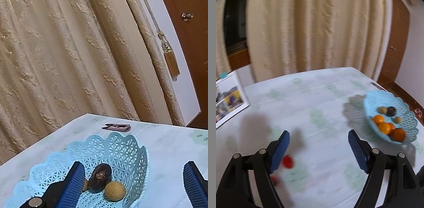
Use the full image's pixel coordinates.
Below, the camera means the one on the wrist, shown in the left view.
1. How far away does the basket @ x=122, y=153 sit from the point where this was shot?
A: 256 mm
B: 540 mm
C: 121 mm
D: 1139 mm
A
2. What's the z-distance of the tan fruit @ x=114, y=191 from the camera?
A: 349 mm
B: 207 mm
B
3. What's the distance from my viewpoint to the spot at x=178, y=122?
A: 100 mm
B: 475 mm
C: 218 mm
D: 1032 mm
D
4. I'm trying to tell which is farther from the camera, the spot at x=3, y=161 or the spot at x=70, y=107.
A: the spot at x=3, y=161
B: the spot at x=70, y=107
B
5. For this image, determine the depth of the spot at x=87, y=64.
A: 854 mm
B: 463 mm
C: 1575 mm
A
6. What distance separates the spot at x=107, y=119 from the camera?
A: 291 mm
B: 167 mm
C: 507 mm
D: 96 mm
C
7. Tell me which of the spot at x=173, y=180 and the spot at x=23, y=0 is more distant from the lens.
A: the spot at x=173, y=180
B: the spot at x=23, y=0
B
